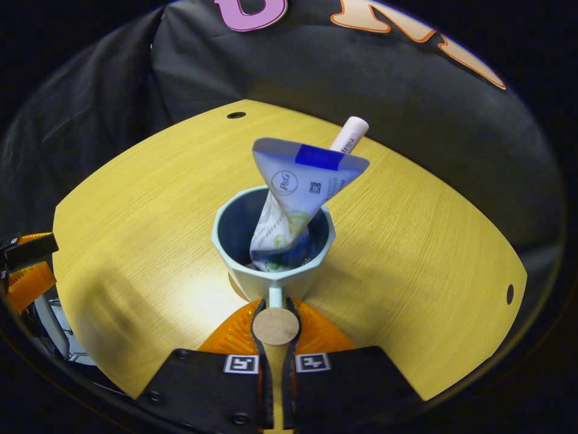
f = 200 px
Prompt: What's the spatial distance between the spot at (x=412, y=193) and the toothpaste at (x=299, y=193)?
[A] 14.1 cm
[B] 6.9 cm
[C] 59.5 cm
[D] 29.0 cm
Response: D

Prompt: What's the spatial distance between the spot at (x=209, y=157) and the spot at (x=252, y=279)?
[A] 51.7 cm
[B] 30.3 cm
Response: B

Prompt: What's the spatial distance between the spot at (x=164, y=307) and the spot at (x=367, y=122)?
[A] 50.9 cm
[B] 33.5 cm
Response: A

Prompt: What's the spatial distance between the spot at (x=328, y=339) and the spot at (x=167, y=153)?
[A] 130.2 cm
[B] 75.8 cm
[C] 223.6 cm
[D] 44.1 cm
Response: D

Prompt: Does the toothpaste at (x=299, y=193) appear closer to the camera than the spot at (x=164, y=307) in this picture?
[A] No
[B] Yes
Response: B

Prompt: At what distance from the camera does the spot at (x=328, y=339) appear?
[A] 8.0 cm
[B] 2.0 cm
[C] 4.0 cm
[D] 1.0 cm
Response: A

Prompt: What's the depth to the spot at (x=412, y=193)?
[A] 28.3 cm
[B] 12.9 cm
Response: A

